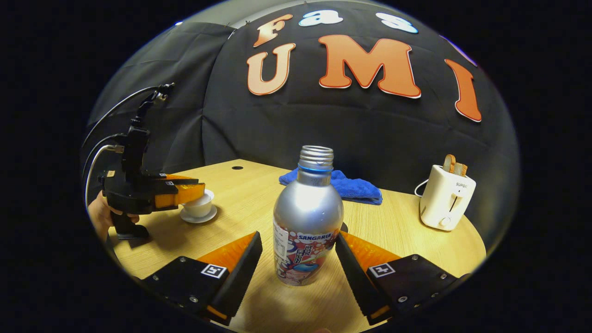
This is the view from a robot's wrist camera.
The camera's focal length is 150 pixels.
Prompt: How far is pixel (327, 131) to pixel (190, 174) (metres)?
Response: That's roughly 0.606 m.

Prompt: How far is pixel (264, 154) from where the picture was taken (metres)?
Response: It's 0.709 m away.

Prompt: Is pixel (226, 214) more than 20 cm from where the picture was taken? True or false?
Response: true

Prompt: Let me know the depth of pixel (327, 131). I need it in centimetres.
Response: Approximately 53.8 cm.

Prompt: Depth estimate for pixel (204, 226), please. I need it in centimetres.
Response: It's roughly 24.6 cm from the lens.

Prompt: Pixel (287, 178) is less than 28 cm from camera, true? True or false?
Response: false

